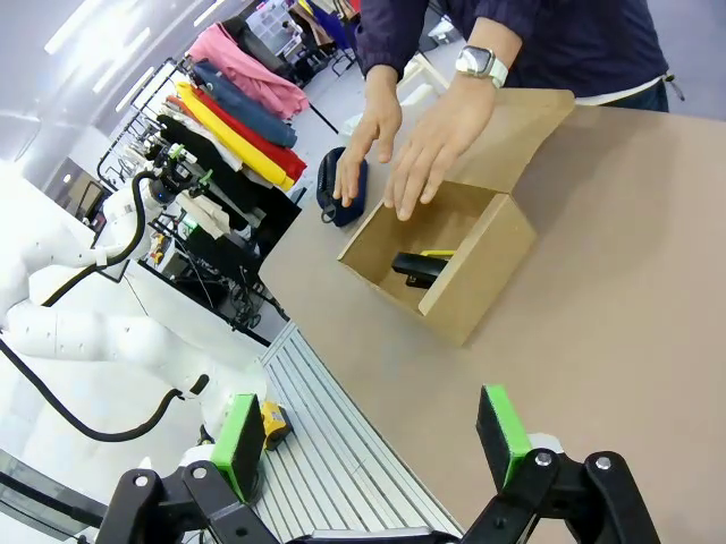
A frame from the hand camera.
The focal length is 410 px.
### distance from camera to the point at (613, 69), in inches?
approx. 20.7 inches

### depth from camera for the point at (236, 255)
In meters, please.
approx. 2.986 meters

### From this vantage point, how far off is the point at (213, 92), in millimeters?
approx. 1736 millimeters

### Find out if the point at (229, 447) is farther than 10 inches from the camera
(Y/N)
N

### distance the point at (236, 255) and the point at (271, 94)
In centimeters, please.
approx. 138.2 centimeters

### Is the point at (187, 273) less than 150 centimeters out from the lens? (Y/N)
N

